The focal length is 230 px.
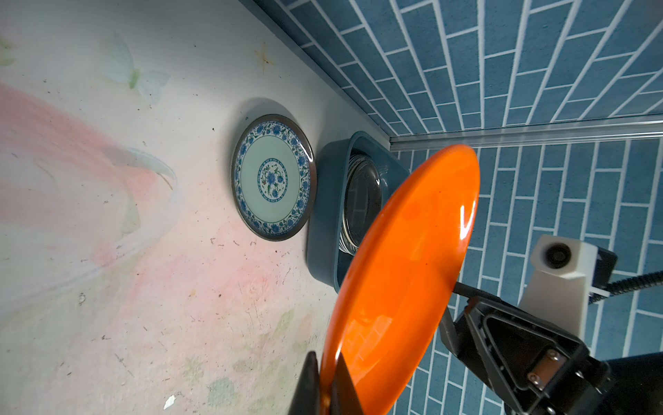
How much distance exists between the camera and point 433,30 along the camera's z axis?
291 mm

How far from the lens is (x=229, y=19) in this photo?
23.9 cm

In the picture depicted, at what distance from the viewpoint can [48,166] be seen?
15.5 cm

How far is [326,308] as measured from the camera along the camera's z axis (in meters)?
0.47

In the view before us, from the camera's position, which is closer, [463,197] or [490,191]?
[463,197]

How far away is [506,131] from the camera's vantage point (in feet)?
1.77

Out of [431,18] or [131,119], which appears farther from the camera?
[431,18]

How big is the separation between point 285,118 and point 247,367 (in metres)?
0.32

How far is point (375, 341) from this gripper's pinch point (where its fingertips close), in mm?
49

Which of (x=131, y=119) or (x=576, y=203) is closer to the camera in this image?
(x=131, y=119)

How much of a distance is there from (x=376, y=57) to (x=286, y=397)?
1.764 ft

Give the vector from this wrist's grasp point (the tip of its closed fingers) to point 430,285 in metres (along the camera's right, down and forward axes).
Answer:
(0.073, -0.014, 0.061)

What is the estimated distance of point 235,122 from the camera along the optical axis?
0.851 ft

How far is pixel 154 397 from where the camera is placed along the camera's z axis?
0.23 m

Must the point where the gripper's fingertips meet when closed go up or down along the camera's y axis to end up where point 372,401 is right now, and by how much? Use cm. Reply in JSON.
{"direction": "down", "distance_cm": 4.0}

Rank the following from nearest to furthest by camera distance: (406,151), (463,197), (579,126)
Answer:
(463,197) → (579,126) → (406,151)

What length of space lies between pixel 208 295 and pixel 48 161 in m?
0.16

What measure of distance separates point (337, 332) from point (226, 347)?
27.3 centimetres

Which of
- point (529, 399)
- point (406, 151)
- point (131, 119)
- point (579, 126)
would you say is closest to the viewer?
point (529, 399)

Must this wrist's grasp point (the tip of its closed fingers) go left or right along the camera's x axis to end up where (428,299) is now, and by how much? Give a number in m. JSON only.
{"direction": "right", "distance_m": 0.074}

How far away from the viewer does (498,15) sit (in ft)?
0.86

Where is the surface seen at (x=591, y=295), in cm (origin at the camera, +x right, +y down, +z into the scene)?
(19.7, 4.6, 16.9)

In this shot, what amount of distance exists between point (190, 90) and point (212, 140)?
45mm

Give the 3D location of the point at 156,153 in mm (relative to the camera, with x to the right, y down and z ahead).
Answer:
(-146, -60, 203)

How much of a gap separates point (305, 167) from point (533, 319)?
0.29m

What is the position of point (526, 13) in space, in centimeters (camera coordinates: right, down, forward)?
(22.4, -21.9, 25.6)

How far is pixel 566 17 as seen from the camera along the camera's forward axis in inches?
10.08
